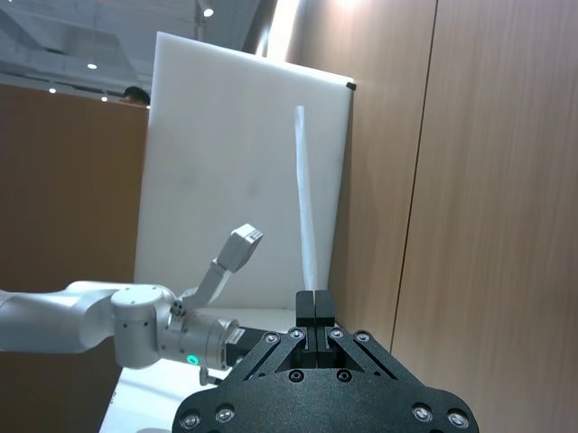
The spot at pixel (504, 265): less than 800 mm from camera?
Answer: yes
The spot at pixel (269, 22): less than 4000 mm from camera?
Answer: yes
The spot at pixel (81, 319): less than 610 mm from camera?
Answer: yes
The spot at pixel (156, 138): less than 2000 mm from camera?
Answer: yes
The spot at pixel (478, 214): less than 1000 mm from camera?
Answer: yes
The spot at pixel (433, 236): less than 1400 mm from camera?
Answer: yes
